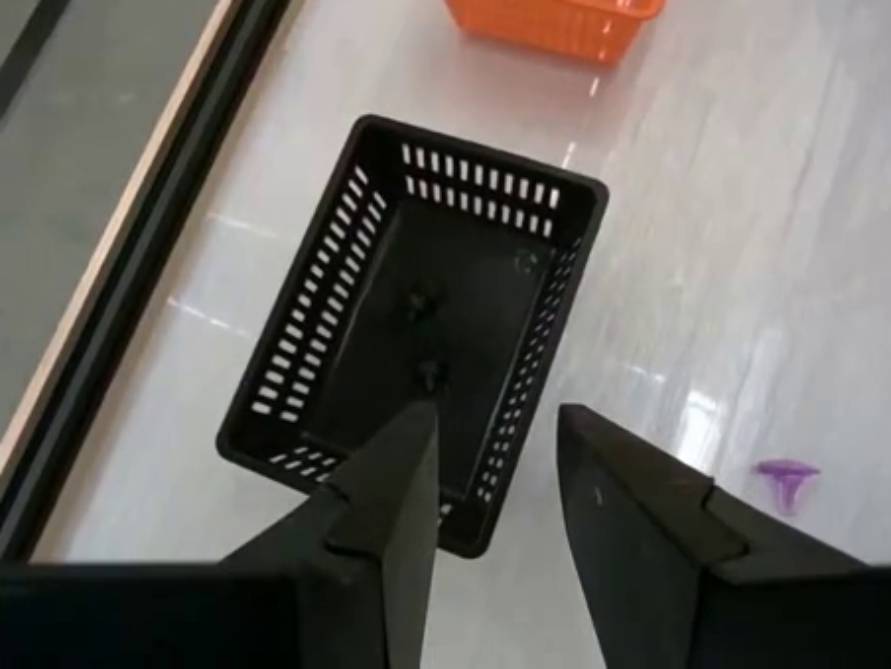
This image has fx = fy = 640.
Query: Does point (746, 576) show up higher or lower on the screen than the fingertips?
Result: Lower
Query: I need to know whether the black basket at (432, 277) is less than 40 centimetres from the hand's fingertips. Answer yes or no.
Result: Yes
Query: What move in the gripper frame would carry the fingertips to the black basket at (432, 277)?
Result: 1.5 centimetres left / 3.0 centimetres down / 20.1 centimetres forward
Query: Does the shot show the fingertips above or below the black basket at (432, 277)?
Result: Below
